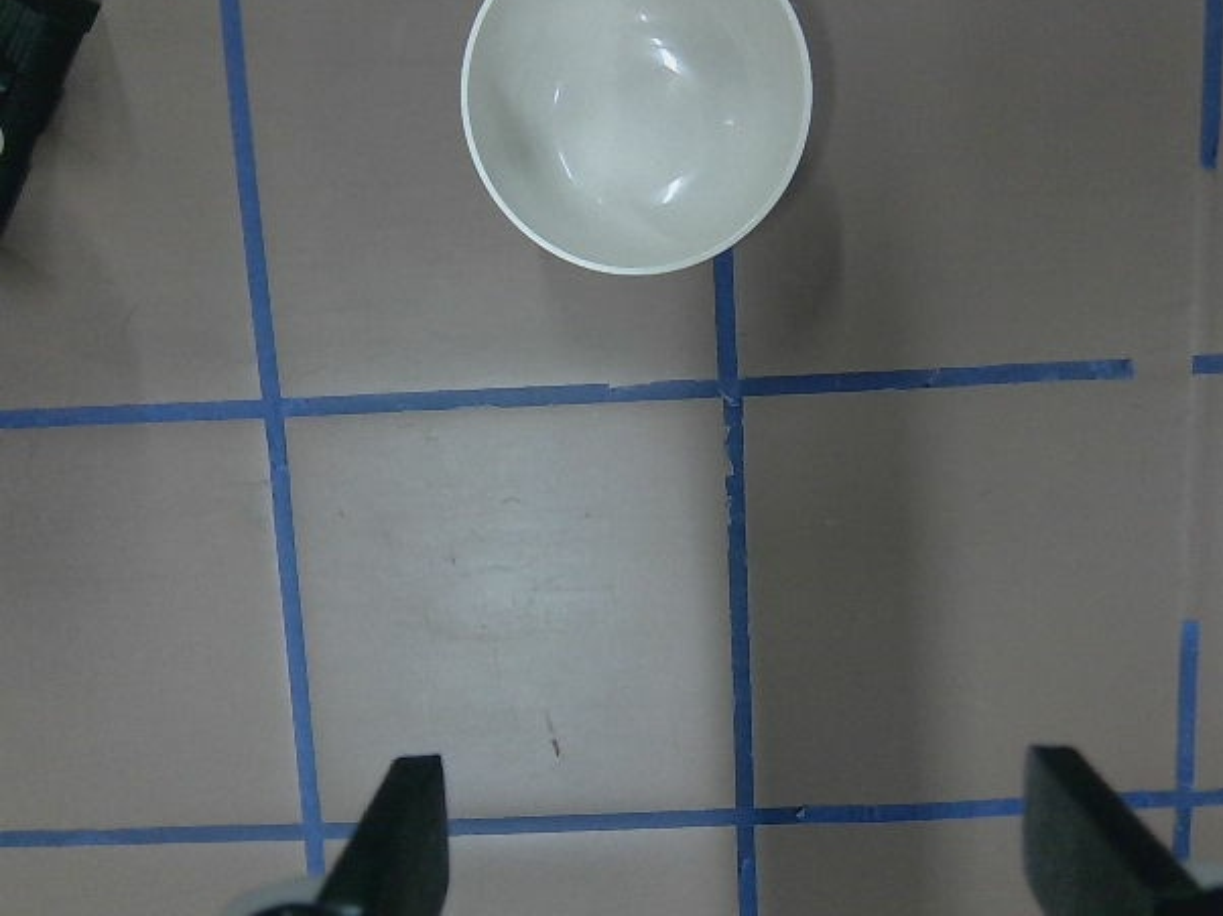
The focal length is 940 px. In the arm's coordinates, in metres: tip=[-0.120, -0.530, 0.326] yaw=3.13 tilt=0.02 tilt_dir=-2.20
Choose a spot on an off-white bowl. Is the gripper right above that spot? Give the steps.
Off-white bowl: at (634, 106)
Going straight down, the gripper lands at: (678, 478)
Gap right in the picture ≈ -0.018 m
Gap up in the picture ≈ 0.187 m
Picture right, in the arm's axes = (cos(yaw), sin(yaw)) = (cos(3.13), sin(3.13)) = (-1.000, 0.012)
Picture up, in the arm's axes = (-sin(yaw), cos(yaw)) = (-0.012, -1.000)
Move = gap right × picture right + gap up × picture up = -0.018 × (-1.000, 0.012) + 0.187 × (-0.012, -1.000) = (0.016, -0.187) m
Goal = tip + move = (-0.120, -0.530) + (0.016, -0.187) = (-0.104, -0.717) m
Distance to move = √(0.016² + (-0.187)²) = 0.188 m
Lined up (within 0.02 m)? 0.188 ≥ 0.02, so no
